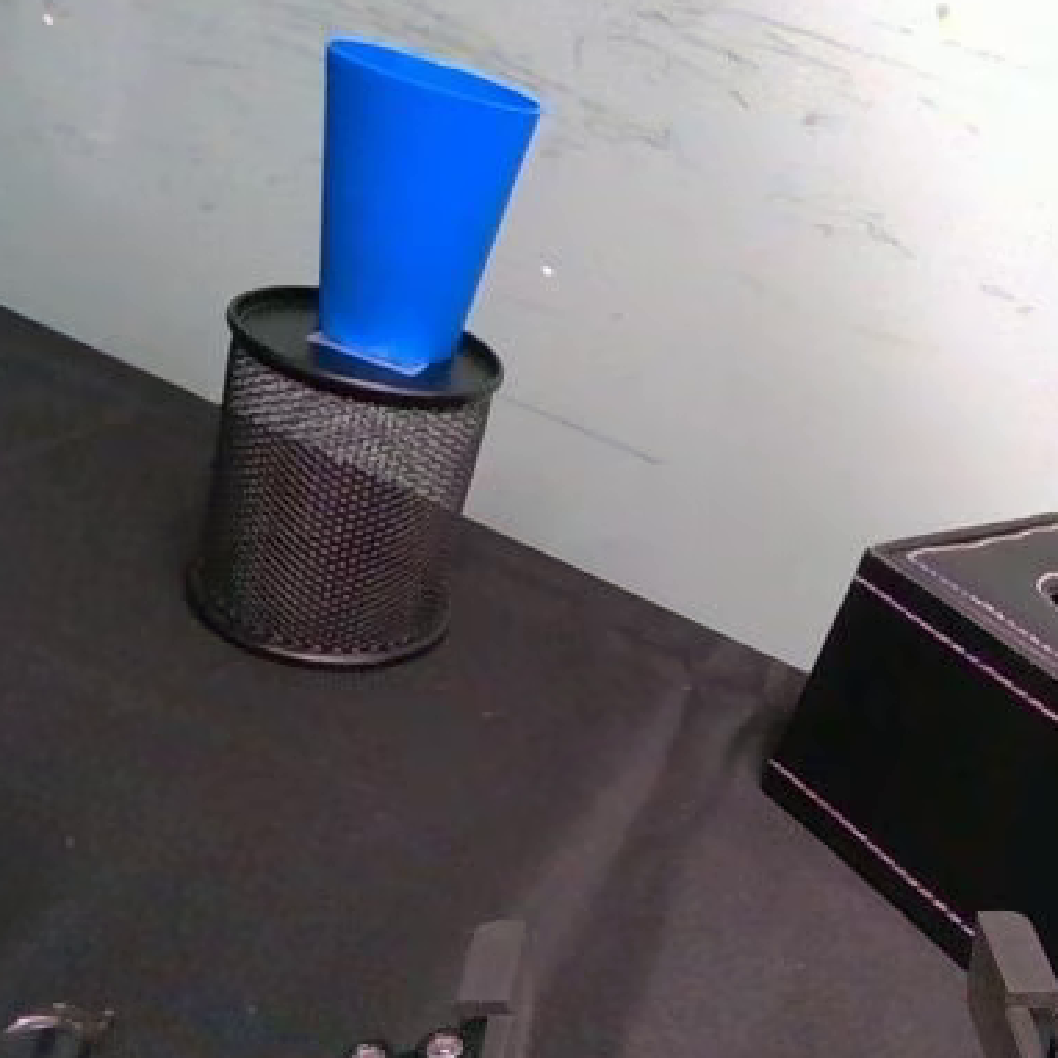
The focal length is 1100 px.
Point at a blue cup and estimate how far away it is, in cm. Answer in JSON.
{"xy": [425, 137], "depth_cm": 29.9}
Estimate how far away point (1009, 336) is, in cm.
61.4
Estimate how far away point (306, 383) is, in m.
0.306
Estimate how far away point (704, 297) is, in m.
0.666
